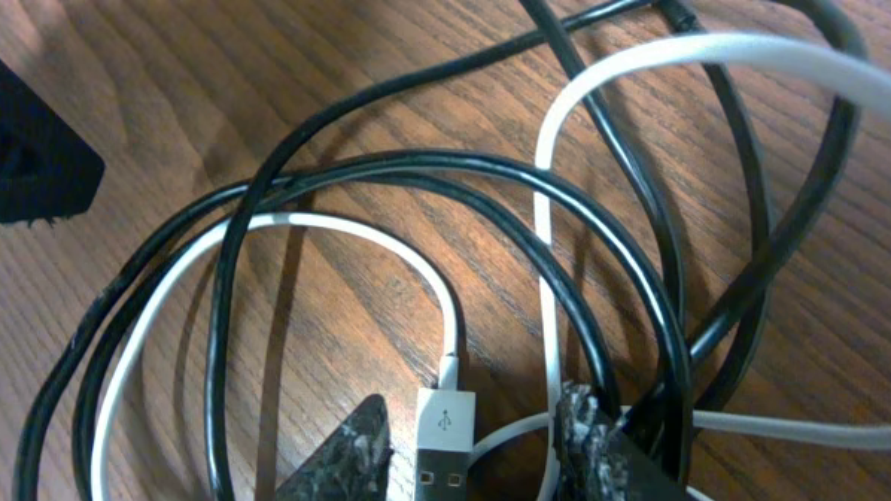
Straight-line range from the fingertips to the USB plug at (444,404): 0.6 inches.
